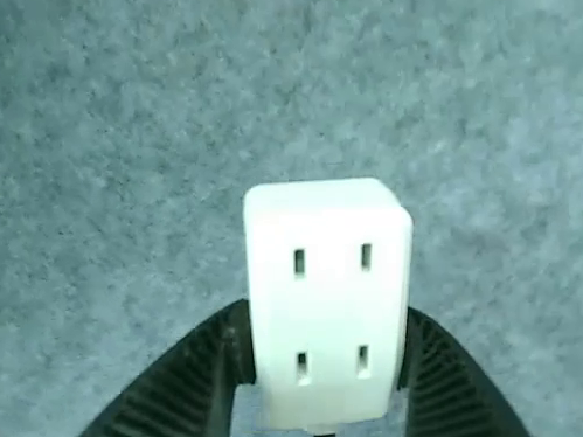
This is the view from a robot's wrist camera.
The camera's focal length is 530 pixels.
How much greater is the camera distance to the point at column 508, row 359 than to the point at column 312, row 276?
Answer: Approximately 61 millimetres.
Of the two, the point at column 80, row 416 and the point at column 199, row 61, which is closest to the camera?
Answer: The point at column 199, row 61.
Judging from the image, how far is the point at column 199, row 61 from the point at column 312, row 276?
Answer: Approximately 87 millimetres.
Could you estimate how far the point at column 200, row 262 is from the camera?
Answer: Approximately 181 millimetres.
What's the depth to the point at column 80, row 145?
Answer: Approximately 178 millimetres.
